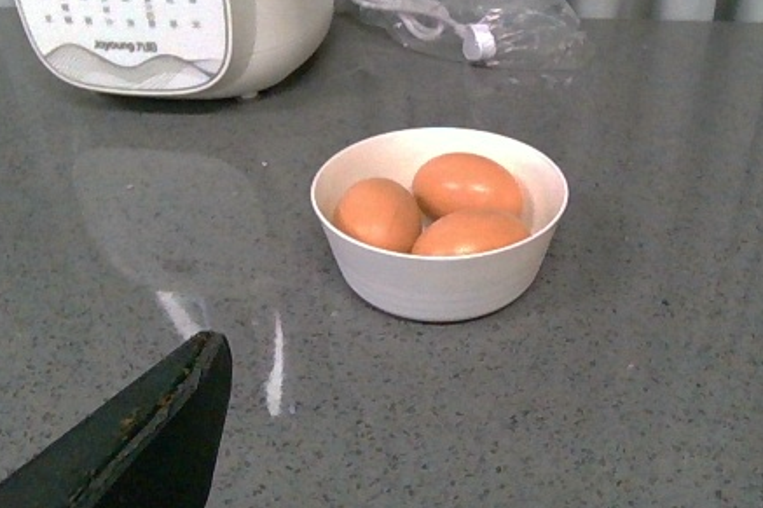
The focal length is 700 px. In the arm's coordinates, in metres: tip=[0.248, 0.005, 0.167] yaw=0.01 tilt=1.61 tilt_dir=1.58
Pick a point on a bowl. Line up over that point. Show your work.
Bowl: pixel (439, 274)
Where the gripper would land: below the image
Offset right in the image ≈ -0.011 m
Offset up in the image ≈ 0.158 m
Image right, in the arm's axes = (cos(yaw), sin(yaw)) = (cos(0.01), sin(0.01)) = (1.000, 0.010)
Image up, in the arm's axes = (-sin(yaw), cos(yaw)) = (-0.010, 1.000)
Move = offset right * image right + offset up * image up = -0.011 * (1.000, 0.010) + 0.158 * (-0.010, 1.000) = (-0.013, 0.158) m
New position = tip + move = (0.248, 0.005) + (-0.013, 0.158) = (0.235, 0.163) m
Length of the move = sqrt((-0.013)^2 + 0.158^2) = 0.159 m
Lined up already (within 0.02 m)? 0.159 >= 0.02, so no
